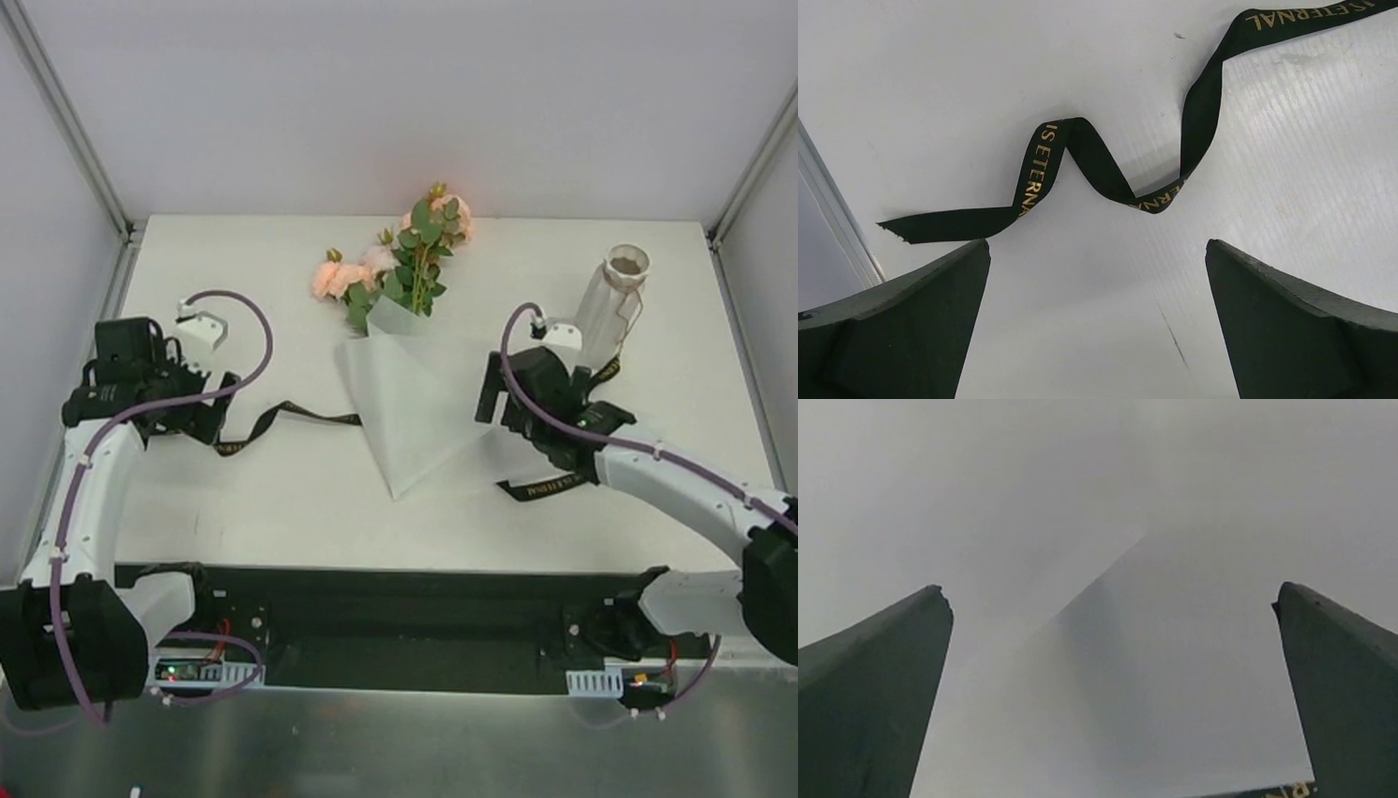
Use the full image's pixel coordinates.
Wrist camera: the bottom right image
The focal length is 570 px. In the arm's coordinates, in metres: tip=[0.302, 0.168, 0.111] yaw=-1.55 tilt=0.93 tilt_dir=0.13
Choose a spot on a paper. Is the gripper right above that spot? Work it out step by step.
Paper: pixel (1236, 611)
Where the gripper would land: (1153, 577)
Gap right in the picture ≈ 0.036 m
Gap up in the picture ≈ -0.015 m
Picture right, in the arm's axes = (cos(yaw), sin(yaw)) = (cos(-1.55), sin(-1.55)) = (0.021, -1.000)
Picture up, in the arm's axes = (-sin(yaw), cos(yaw)) = (1.000, 0.021)
Move = gap right × picture right + gap up × picture up = 0.036 × (0.021, -1.000) + (-0.015) × (1.000, 0.021) = (-0.014, -0.036) m
New position = tip + move = (0.302, 0.168) + (-0.014, -0.036) = (0.288, 0.132) m
Distance to move = √((-0.014)² + (-0.036)²) = 0.039 m
Lined up (within 0.02 m)? 0.039 ≥ 0.02, so no
